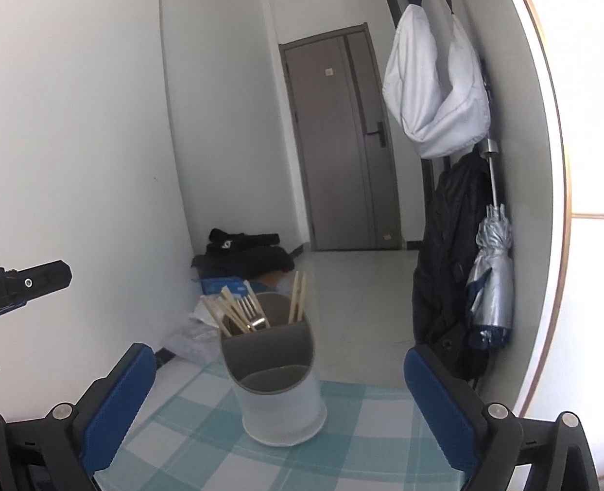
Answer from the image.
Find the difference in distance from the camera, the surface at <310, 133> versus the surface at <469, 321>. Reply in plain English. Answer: The surface at <310, 133> sits 209.4 centimeters further back.
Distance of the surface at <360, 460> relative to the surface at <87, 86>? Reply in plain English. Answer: Around 142.3 centimeters, point to point.
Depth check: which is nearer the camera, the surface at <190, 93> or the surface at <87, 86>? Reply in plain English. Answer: I'd say the surface at <87, 86>.
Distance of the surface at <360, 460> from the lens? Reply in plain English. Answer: That's 27.8 centimeters.
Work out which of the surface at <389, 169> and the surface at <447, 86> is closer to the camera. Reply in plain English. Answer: Going with the surface at <447, 86>.
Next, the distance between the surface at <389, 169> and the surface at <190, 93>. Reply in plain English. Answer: It comes to 162.1 centimeters.
